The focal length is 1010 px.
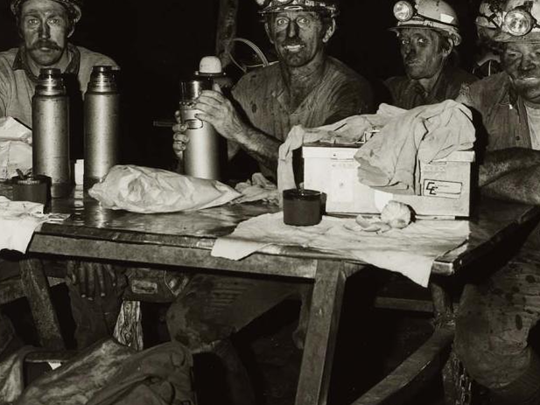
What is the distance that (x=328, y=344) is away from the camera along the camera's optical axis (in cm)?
325

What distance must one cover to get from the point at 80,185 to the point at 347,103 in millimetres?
1331

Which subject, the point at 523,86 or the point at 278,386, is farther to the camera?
the point at 278,386

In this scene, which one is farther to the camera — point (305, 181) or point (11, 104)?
point (11, 104)

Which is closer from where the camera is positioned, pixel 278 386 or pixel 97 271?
pixel 97 271

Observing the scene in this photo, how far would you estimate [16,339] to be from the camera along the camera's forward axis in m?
4.98

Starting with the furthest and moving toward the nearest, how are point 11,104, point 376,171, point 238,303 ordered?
point 11,104
point 238,303
point 376,171

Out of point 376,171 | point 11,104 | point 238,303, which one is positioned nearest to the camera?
point 376,171

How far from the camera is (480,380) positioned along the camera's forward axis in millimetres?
4061

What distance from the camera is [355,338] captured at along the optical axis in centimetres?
625

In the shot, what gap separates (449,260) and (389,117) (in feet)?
2.95

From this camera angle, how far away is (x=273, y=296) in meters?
4.35

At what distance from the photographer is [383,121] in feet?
12.5

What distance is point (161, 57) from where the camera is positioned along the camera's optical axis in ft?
39.2

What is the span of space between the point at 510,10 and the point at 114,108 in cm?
170

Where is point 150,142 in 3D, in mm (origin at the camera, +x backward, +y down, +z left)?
(-10448, -626, 1243)

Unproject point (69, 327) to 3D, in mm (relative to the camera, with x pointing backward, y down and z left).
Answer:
(-6182, 765, 1225)

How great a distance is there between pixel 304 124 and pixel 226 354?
129 cm

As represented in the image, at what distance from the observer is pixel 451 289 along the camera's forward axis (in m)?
4.92

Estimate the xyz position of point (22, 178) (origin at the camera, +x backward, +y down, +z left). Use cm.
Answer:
(-392, -9, 97)

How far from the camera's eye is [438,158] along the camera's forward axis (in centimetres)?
357

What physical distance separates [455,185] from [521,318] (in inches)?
29.6

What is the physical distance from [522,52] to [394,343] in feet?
8.13
